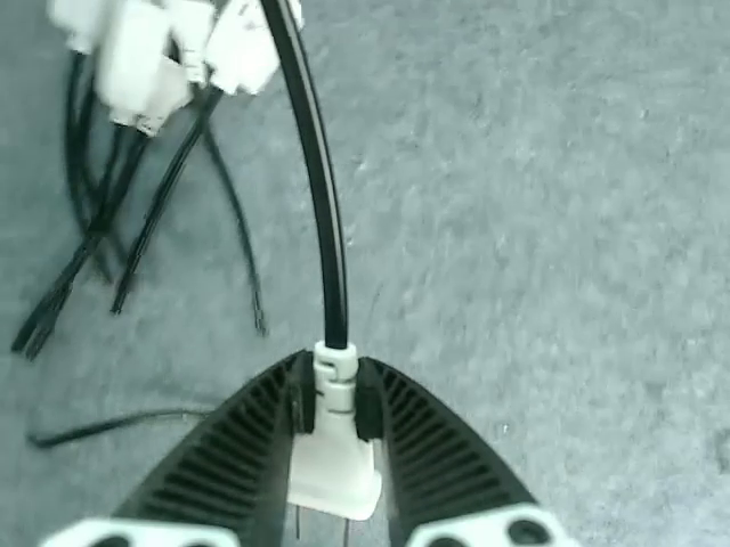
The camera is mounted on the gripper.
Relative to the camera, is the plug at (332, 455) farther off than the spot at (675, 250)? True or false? false
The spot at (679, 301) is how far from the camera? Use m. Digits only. 0.273
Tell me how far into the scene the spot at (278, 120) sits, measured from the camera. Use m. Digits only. 0.265
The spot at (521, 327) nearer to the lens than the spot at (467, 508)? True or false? false
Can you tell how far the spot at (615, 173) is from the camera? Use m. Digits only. 0.272
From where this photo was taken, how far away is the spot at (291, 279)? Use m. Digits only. 0.266
